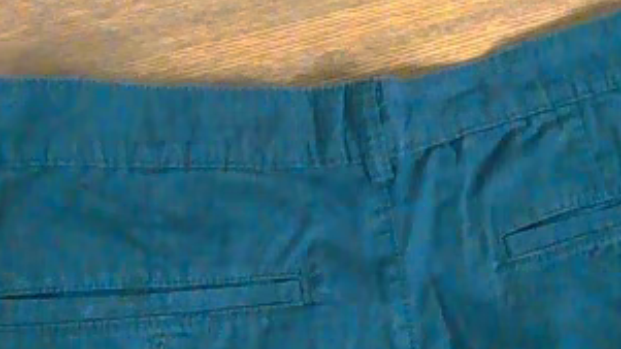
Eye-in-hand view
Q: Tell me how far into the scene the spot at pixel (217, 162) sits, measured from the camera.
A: About 0.333 metres
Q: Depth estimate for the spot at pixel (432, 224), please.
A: About 0.336 metres
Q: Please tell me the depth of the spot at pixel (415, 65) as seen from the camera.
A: About 0.357 metres
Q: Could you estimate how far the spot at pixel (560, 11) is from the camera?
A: About 0.372 metres
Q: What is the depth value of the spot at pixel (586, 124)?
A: About 0.354 metres
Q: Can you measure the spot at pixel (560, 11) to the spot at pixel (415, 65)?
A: About 0.091 metres
